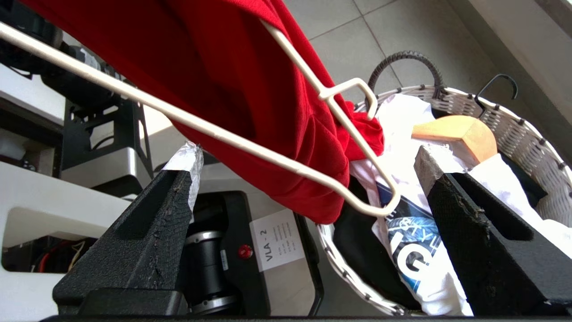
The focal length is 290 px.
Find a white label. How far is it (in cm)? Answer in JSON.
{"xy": [279, 249], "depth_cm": 57.1}
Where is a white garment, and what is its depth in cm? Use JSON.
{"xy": [405, 231], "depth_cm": 41.7}
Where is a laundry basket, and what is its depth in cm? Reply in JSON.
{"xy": [521, 142], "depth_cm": 44.6}
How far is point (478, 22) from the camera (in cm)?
83.4
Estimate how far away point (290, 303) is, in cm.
53.4
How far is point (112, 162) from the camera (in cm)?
48.7
